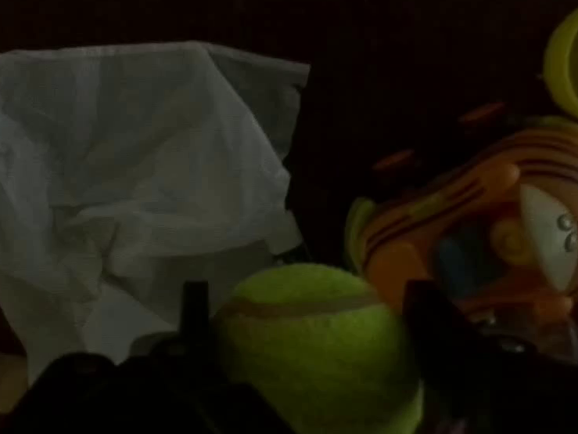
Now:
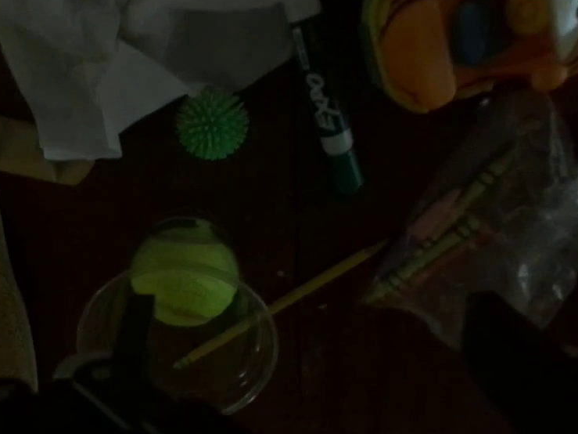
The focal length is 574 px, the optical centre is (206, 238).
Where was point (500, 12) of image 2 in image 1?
[483, 246]
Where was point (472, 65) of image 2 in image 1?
[463, 297]
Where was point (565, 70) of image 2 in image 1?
[568, 300]
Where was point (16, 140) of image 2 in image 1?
[6, 379]
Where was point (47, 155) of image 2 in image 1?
hidden
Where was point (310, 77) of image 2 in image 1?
hidden
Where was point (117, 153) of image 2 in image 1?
hidden
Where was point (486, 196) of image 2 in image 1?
hidden
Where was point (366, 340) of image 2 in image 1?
out of view
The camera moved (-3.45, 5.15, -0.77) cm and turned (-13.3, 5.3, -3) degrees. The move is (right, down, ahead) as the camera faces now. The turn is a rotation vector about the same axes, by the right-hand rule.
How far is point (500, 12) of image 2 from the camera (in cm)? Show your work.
In image 1: (483, 246)
Lens distortion: small
Corrected for the turn = (483, 246) rotated by (13.3, -5.3, 3) degrees = (428, 126)
Shift in y = 126 - 12 = 114 px
Pixels from centre = 126 - 238 = -112 px
Depth = (focal length · move down - pixels from centre · move ahead) / shift = (574 · 5.15 - (-112) · (-0.77)) / 114 = (2956.1 - 86.24) / 114 = 2869.86 / 114 = 25.2 cm
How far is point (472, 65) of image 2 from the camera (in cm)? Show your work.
In image 1: (463, 297)
Lens distortion: small
Corrected for the turn = (463, 297) rotated by (13.3, -5.3, 3) degrees = (402, 175)
Shift in y = 175 - 65 = 110 px
Pixels from centre = 175 - 238 = -63 px
Depth = (focal length · move down - pixels from centre · move ahead) / shift = (574 · 5.15 - (-63) · (-0.77)) / 110 = (2956.1 - 48.51) / 110 = 2907.59 / 110 = 26.4 cm
